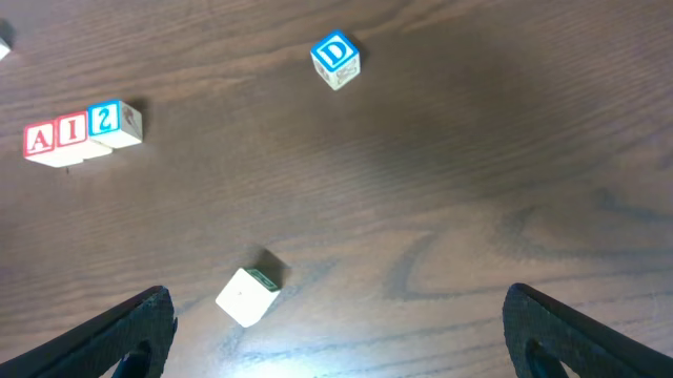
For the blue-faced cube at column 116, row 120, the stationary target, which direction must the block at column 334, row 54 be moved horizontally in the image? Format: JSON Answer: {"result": "left"}
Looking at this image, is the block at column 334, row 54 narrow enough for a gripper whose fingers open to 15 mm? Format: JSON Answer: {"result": false}
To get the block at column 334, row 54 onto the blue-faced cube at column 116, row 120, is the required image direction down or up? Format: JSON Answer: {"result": "down"}
